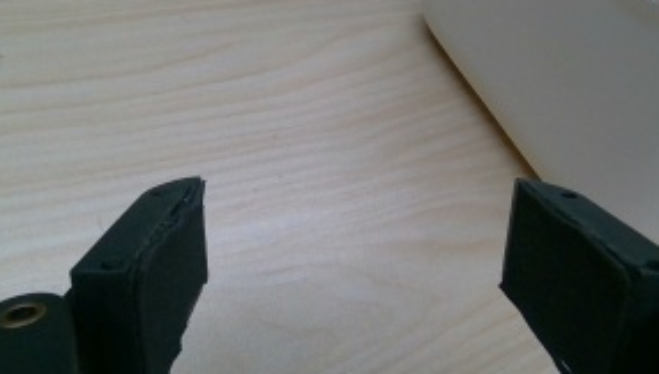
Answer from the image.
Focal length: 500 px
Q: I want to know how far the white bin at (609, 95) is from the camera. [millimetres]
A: ~162 millimetres
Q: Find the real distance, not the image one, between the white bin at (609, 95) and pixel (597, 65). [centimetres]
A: ~1.0 centimetres
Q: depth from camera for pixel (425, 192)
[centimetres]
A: ~20.0 centimetres
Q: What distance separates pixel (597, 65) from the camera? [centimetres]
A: ~16.2 centimetres
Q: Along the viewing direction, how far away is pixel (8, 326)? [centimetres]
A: ~6.3 centimetres
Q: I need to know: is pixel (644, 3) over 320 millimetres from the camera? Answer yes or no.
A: no
